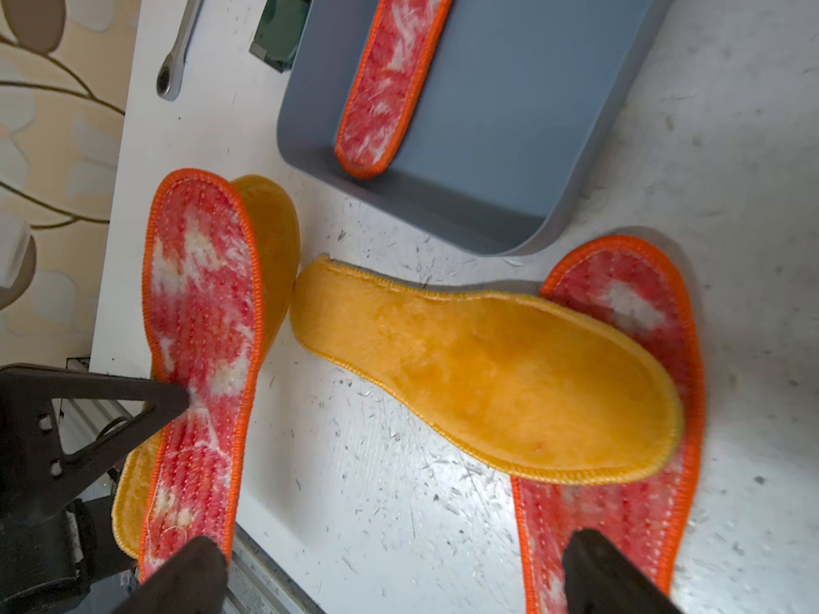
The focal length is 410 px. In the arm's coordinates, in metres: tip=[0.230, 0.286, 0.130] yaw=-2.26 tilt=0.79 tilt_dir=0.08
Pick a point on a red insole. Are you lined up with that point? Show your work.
Red insole: at (617, 281)
Going straight down, the gripper lands at: (528, 466)
Error right in the image ~ 0.036 m
Error up in the image ~ 0.075 m
Image right, in the arm's axes = (cos(yaw), sin(yaw)) = (cos(-2.26), sin(-2.26)) = (-0.636, -0.772)
Image up, in the arm's axes = (-sin(yaw), cos(yaw)) = (0.772, -0.636)
Move = error right * image right + error up * image up = 0.036 * (-0.636, -0.772) + 0.075 * (0.772, -0.636) = (0.035, -0.075) m
New position = tip + move = (0.230, 0.286) + (0.035, -0.075) = (0.265, 0.211) m
Length of the move = sqrt(0.035**2 + (-0.075)**2) = 0.083 m
Lined up (within 0.02 m)? 0.083 >= 0.02, so no
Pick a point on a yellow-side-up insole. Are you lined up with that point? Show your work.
Yellow-side-up insole: at (536, 387)
Going straight down, the gripper lands at: (528, 466)
Error right in the image ~ 0.004 m
Error up in the image ~ 0.033 m
Image right, in the arm's axes = (cos(yaw), sin(yaw)) = (cos(-2.26), sin(-2.26)) = (-0.636, -0.772)
Image up, in the arm's axes = (-sin(yaw), cos(yaw)) = (0.772, -0.636)
Move = error right * image right + error up * image up = 0.004 * (-0.636, -0.772) + 0.033 * (0.772, -0.636) = (0.023, -0.024) m
New position = tip + move = (0.230, 0.286) + (0.023, -0.024) = (0.253, 0.262) m
Length of the move = sqrt(0.023**2 + (-0.024)**2) = 0.033 m
Lined up (within 0.02 m)? 0.033 >= 0.02, so no
